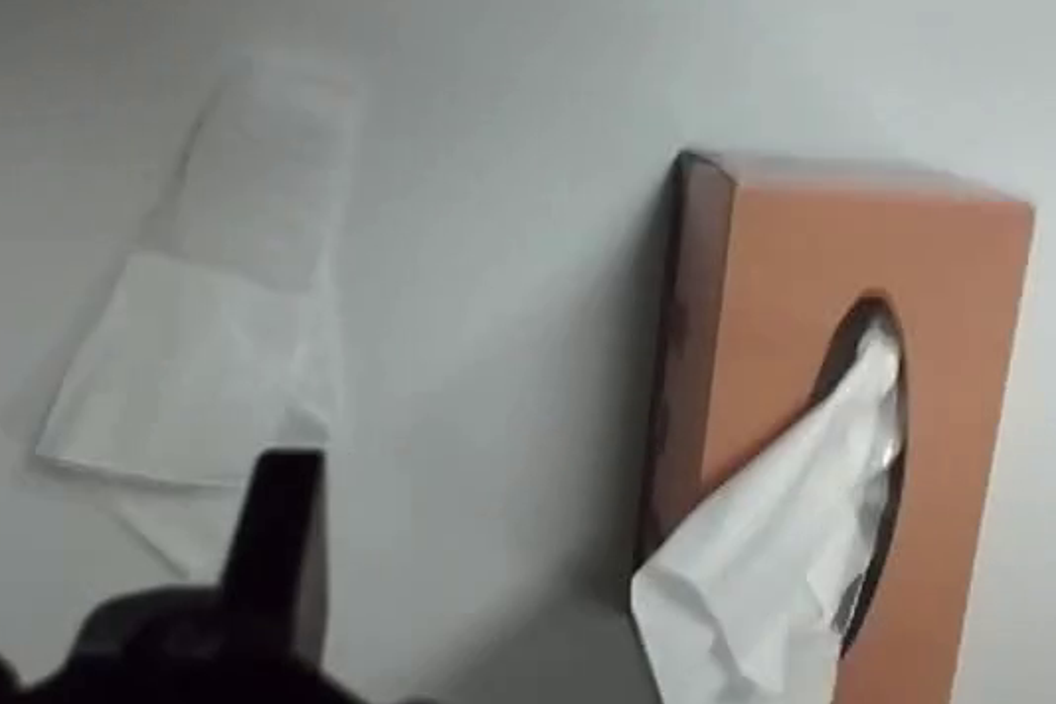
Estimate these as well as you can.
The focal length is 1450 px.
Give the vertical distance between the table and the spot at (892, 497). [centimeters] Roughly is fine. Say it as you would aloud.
twelve centimetres
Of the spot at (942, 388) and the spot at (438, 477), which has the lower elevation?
the spot at (438, 477)
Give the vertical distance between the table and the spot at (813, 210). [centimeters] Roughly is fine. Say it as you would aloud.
twelve centimetres
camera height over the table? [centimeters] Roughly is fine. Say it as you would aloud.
sixty-six centimetres
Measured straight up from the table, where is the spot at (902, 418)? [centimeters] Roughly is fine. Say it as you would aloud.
twelve centimetres
